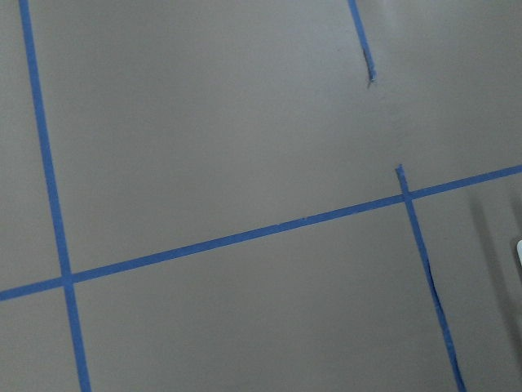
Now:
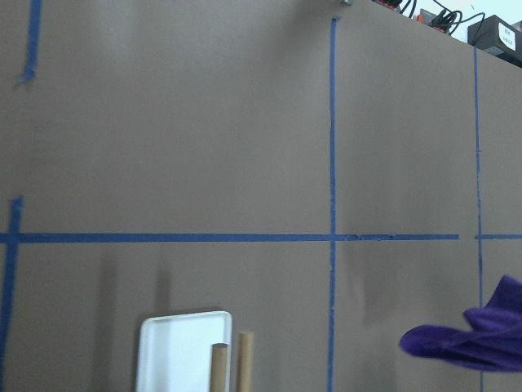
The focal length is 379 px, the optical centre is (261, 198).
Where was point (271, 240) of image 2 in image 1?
out of view
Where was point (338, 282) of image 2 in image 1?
out of view
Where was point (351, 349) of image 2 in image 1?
out of view
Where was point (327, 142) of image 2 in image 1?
out of view
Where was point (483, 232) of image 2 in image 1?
out of view
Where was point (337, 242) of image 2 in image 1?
out of view
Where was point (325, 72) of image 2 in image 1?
out of view
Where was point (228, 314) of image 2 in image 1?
out of view
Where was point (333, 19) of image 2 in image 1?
out of view
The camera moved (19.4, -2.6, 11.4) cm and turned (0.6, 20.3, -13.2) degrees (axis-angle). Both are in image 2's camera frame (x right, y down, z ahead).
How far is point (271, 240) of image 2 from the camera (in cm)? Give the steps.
In image 1: out of view, so can't triangulate
Estimated depth: about 51.4 cm
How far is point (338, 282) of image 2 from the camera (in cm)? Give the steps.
In image 1: out of view, so can't triangulate
Estimated depth: about 56.5 cm
